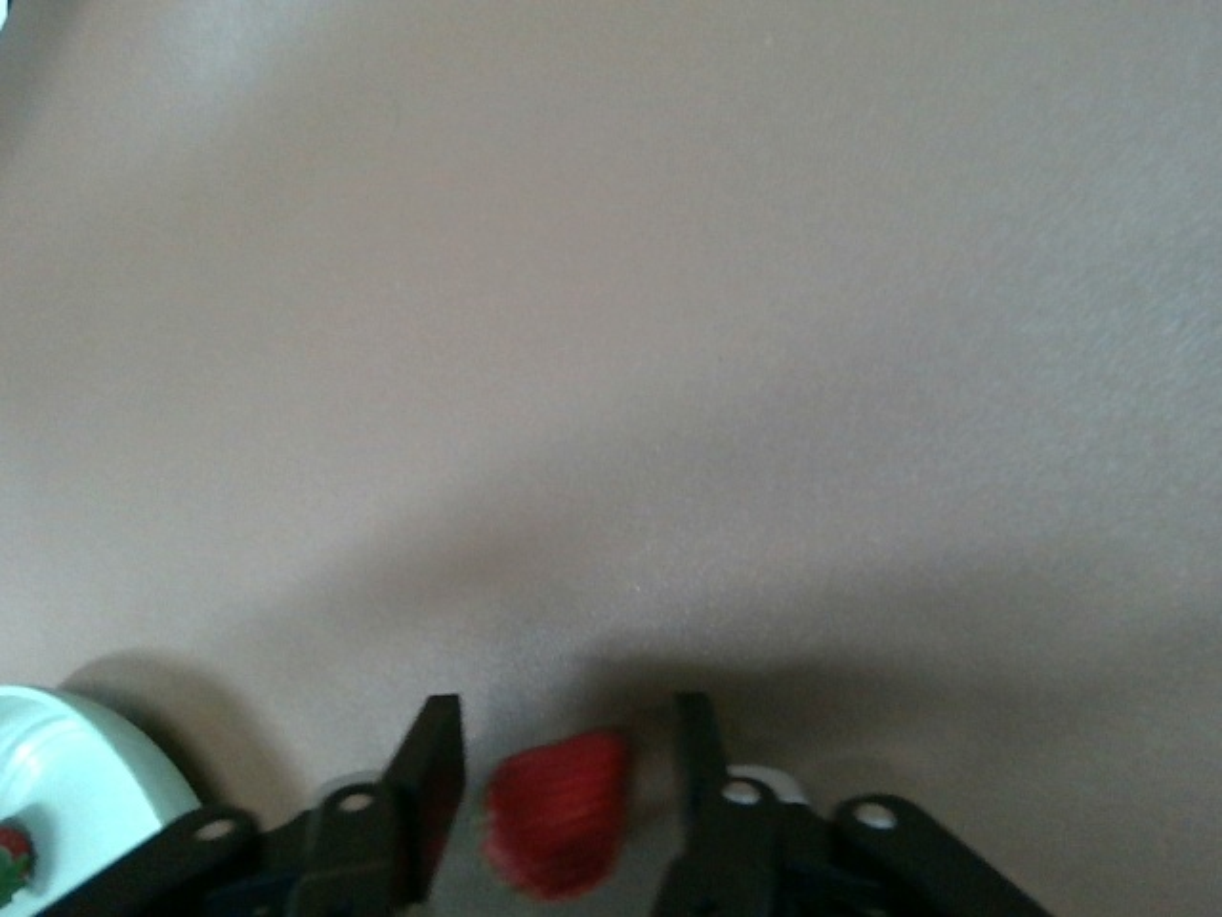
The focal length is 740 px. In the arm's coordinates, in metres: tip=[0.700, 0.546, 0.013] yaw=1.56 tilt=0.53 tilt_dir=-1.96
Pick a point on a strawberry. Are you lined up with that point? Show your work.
Strawberry: at (558, 797)
Where the gripper would land: (567, 730)
Offset right in the picture ≈ 0.013 m
Offset up in the picture ≈ -0.004 m
Picture right, in the arm's axes = (cos(yaw), sin(yaw)) = (cos(1.56), sin(1.56)) = (0.011, 1.000)
Picture up, in the arm's axes = (-sin(yaw), cos(yaw)) = (-1.000, 0.011)
Move = offset right * picture right + offset up * picture up = 0.013 * (0.011, 1.000) + (-0.004) * (-1.000, 0.011) = (0.004, 0.013) m
Target = tip + move = (0.700, 0.546) + (0.004, 0.013) = (0.704, 0.559) m
Length of the move = sqrt(0.004^2 + 0.013^2) = 0.014 m
Lined up (within 0.02 m)? 0.014 < 0.02, so yes
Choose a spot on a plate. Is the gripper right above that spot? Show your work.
Plate: at (90, 788)
Where the gripper would land: (567, 730)
Offset right in the picture ≈ -0.169 m
Offset up in the picture ≈ -0.036 m
Picture right, in the arm's axes = (cos(yaw), sin(yaw)) = (cos(1.56), sin(1.56)) = (0.011, 1.000)
Picture up, in the arm's axes = (-sin(yaw), cos(yaw)) = (-1.000, 0.011)
Move = offset right * picture right + offset up * picture up = -0.169 * (0.011, 1.000) + (-0.036) * (-1.000, 0.011) = (0.034, -0.169) m
Target = tip + move = (0.700, 0.546) + (0.034, -0.169) = (0.734, 0.377) m
Length of the move = sqrt(0.034^2 + (-0.169)^2) = 0.172 m
Lined up (within 0.02 m)? 0.172 >= 0.02, so no
